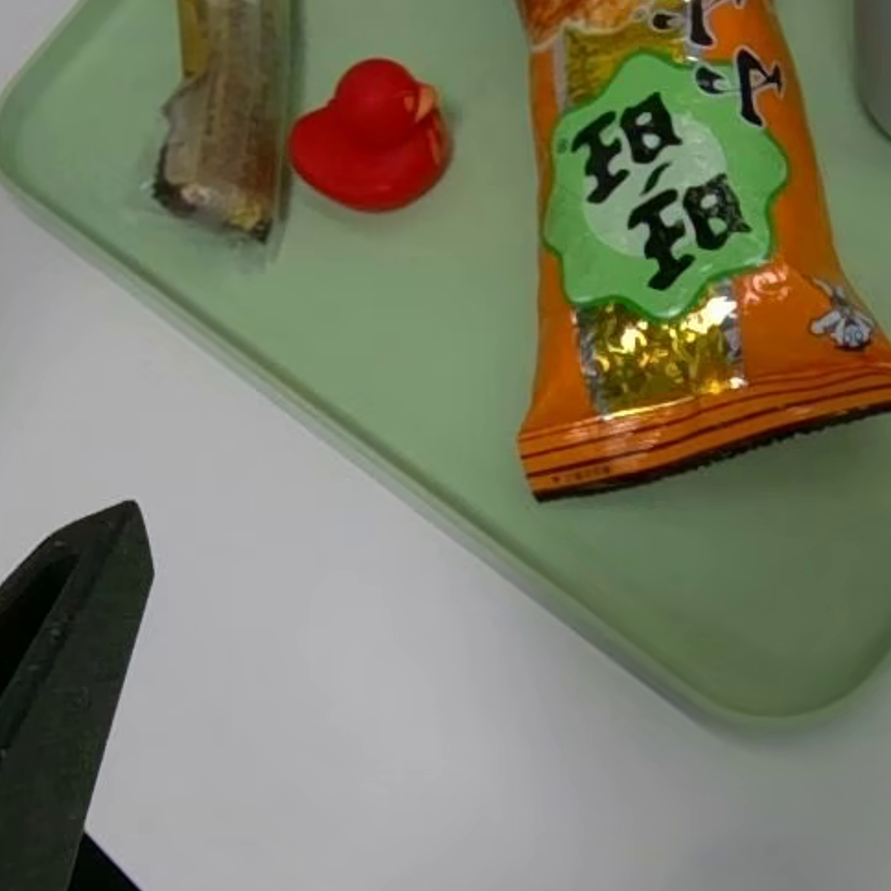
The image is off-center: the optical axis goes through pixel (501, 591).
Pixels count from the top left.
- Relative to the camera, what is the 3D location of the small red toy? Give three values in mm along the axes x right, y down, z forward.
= (-40, -140, 375)
